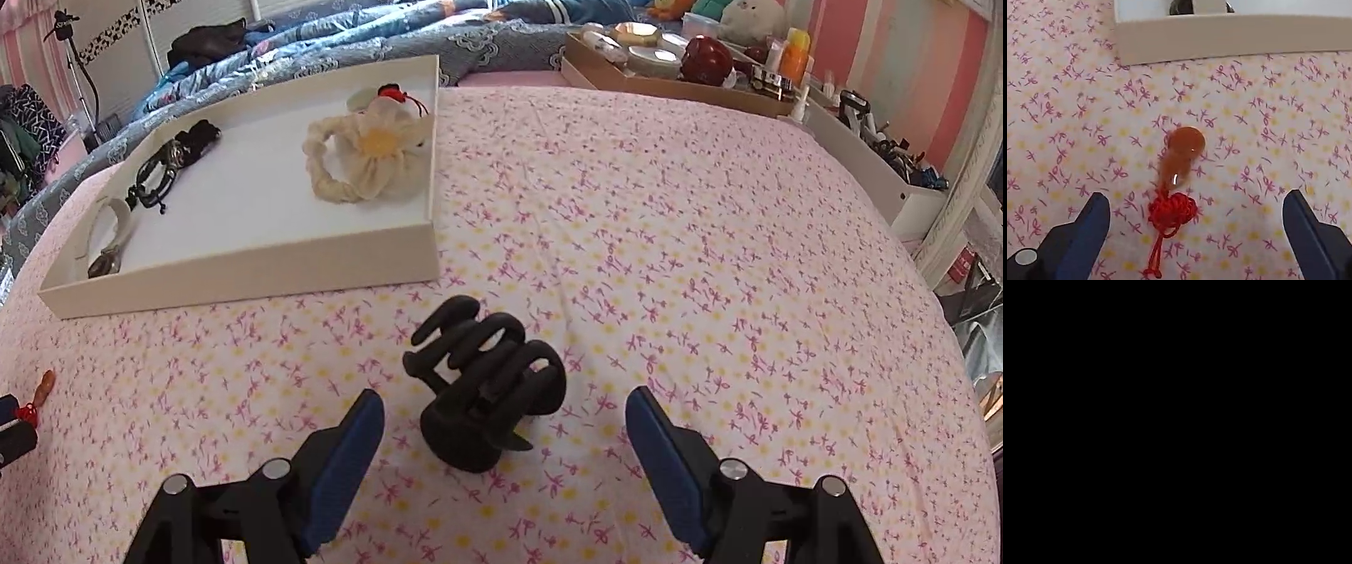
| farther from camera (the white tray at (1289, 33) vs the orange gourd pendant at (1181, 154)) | the white tray |
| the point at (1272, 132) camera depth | 0.156 metres |
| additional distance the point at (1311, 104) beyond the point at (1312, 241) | 0.084 metres |
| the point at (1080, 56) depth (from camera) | 0.177 metres |
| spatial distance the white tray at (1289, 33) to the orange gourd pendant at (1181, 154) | 0.099 metres |
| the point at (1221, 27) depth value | 0.157 metres |
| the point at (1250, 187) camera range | 0.141 metres |
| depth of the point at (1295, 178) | 0.144 metres |
